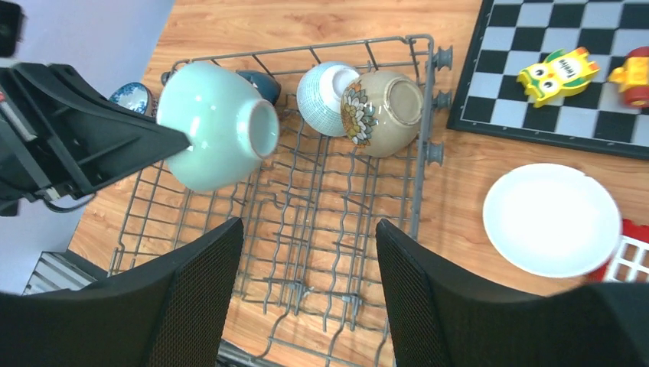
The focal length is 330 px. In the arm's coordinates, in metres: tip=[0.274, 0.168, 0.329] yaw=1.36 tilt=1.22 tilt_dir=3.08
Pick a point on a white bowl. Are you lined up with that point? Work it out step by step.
White bowl: at (550, 213)
Going straight down, the gripper lands at: (409, 268)
Gap right in the picture: about 0.161 m
Gap up in the picture: about 0.054 m
Picture right, in the arm's axes = (cos(yaw), sin(yaw)) = (cos(1.36), sin(1.36)) = (0.209, 0.978)
Picture up, in the arm's axes = (-sin(yaw), cos(yaw)) = (-0.978, 0.209)
Move = gap right * picture right + gap up * picture up = 0.161 * (0.209, 0.978) + 0.054 * (-0.978, 0.209) = (-0.019, 0.169) m
New position = tip + move = (0.274, 0.168) + (-0.019, 0.169) = (0.255, 0.337) m
Length of the move = sqrt((-0.019)^2 + 0.169^2) = 0.170 m
Lined up (within 0.02 m)? 0.170 >= 0.02, so no
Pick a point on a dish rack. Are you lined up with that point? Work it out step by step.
Dish rack: at (311, 202)
Going straight down, the gripper lands at: (409, 268)
Gap right in the picture: about -0.139 m
Gap up in the picture: about 0.101 m
Picture right, in the arm's axes = (cos(yaw), sin(yaw)) = (cos(1.36), sin(1.36)) = (0.209, 0.978)
Picture up, in the arm's axes = (-sin(yaw), cos(yaw)) = (-0.978, 0.209)
Move = gap right * picture right + gap up * picture up = -0.139 * (0.209, 0.978) + 0.101 * (-0.978, 0.209) = (-0.128, -0.115) m
New position = tip + move = (0.274, 0.168) + (-0.128, -0.115) = (0.146, 0.053) m
Length of the move = sqrt((-0.128)^2 + (-0.115)^2) = 0.172 m
Lined up (within 0.02 m)? 0.172 >= 0.02, so no
